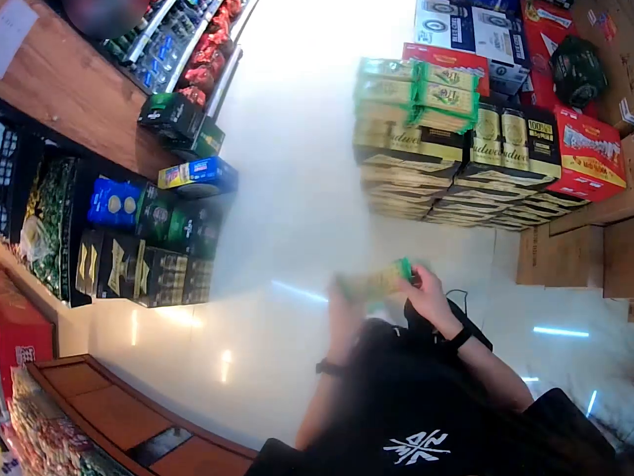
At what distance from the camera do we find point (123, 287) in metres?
1.068

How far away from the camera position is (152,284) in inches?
46.34

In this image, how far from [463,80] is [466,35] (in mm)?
400

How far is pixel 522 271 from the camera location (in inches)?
49.89

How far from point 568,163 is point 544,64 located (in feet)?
1.384

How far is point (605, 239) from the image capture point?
2.202ft

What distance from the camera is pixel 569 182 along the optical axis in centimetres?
60.6

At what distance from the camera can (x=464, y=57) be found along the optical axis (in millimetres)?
750

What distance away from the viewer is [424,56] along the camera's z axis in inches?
29.25

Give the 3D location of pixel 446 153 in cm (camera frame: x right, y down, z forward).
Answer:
(30.6, -20.0, 65.3)

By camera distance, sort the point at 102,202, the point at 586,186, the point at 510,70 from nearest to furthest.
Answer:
the point at 586,186, the point at 510,70, the point at 102,202

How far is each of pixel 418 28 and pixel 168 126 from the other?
1.205 metres

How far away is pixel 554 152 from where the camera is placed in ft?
1.931

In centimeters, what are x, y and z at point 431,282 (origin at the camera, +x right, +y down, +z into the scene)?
(20.6, 8.3, 51.8)

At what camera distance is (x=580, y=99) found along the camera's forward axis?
22.55 inches

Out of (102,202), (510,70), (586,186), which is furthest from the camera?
(102,202)

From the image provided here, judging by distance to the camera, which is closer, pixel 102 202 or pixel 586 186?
pixel 586 186

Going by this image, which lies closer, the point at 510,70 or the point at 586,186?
the point at 586,186

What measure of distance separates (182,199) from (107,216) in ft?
1.580

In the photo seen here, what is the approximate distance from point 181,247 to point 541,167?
1.524m

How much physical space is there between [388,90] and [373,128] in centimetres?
11.5

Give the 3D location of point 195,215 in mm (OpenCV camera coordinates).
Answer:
(-630, -105, 1469)
